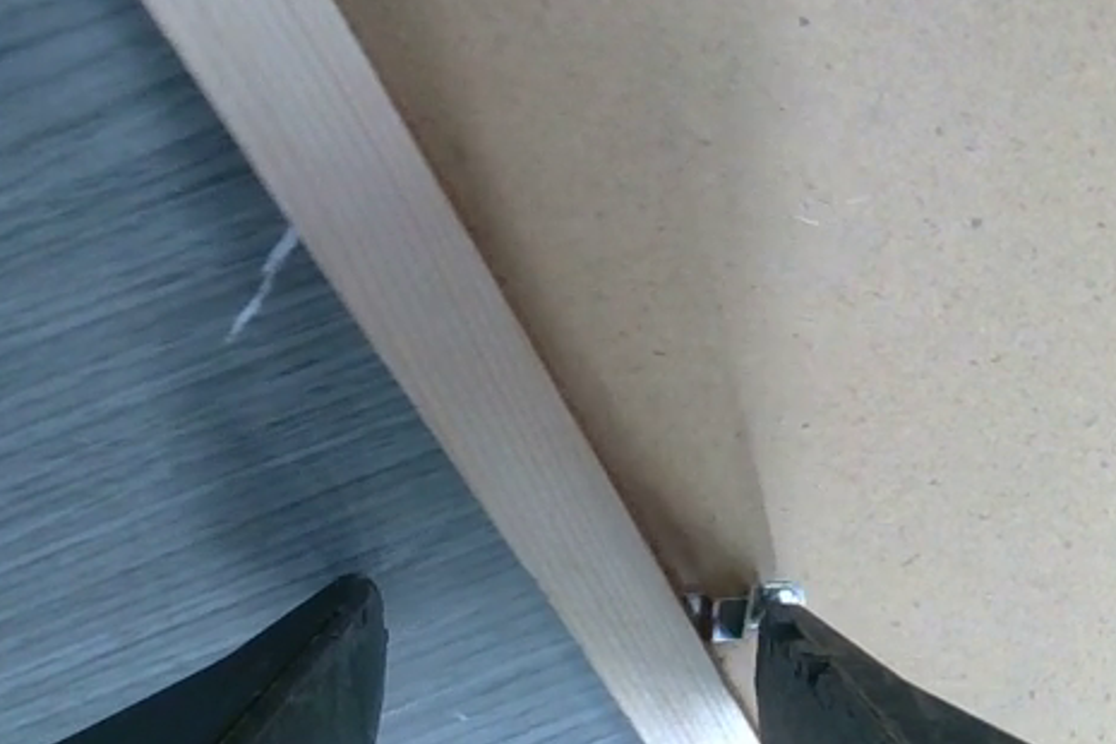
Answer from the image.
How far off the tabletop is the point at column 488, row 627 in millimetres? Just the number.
0
